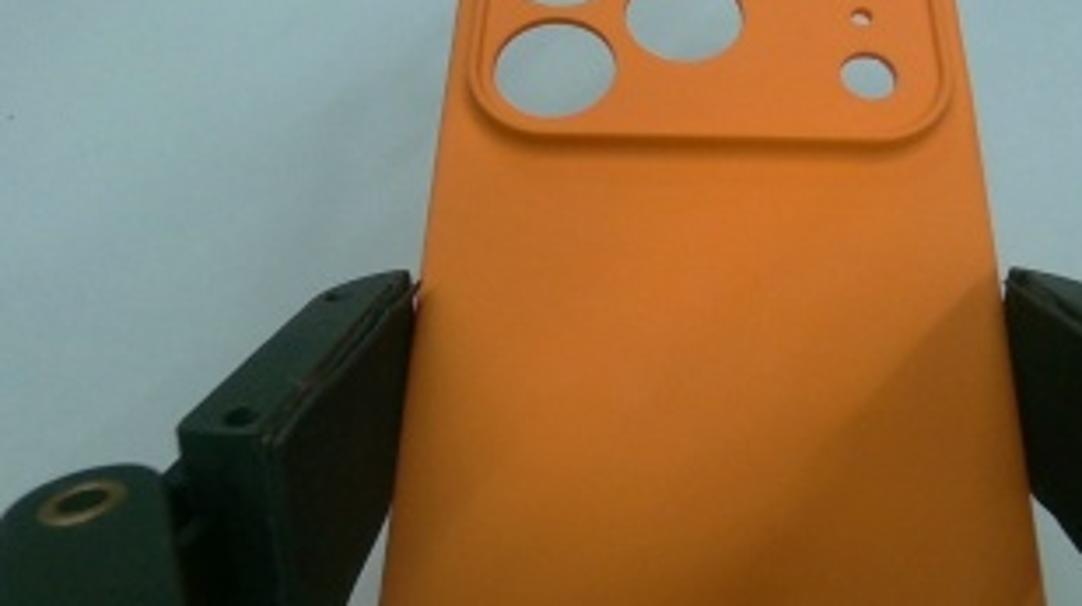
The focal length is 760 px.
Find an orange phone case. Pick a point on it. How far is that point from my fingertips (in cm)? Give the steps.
Where the fingertips would meet: at (688, 320), depth ≈ 11.4 cm
Orange phone case: at (712, 506), depth ≈ 7.7 cm
Forward = object depth - fingertip depth = 7.7 - 11.4 = -3.7 cm
Right of the fingertips ≈ -0.1 cm
Down from the fingertips ≈ 1.7 cm
Straight-line distance = √(forward² + right² + down²) = √((-3.7)² + (-0.1)² + 1.7²) = 4.1 cm
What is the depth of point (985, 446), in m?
0.082
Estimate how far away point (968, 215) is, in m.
0.090
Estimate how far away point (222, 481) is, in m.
0.063
